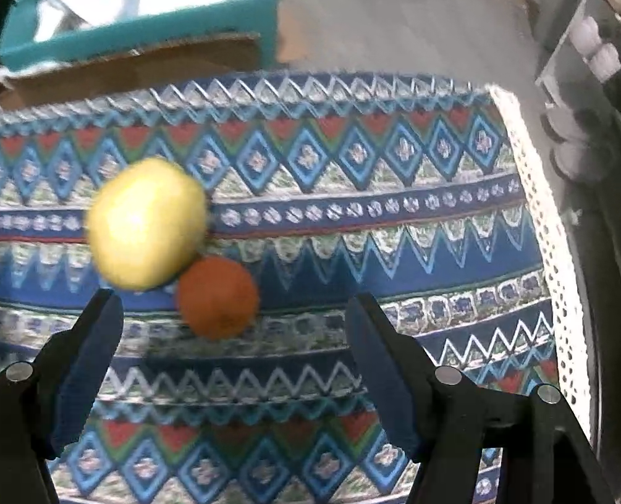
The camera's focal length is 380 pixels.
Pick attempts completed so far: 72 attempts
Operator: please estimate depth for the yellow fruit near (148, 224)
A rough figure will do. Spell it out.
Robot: nineteen centimetres
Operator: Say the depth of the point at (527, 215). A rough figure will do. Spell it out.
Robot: twenty-five centimetres
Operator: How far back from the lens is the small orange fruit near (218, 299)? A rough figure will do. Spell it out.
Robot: twenty centimetres
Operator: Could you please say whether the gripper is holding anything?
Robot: The gripper is not holding anything, as its fingers are open and nothing is gripped between them.
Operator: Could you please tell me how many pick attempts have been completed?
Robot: So far, 72 pick attempts have been completed.
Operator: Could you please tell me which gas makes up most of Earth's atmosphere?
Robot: Nitrogen
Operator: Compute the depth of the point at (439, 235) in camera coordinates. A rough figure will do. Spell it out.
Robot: twenty-six centimetres
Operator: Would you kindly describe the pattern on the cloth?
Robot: It has rows of diamonds, zigzags and small motifs, mostly in blue, white, red and green.
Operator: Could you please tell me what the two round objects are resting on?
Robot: They are resting on a patterned cloth.
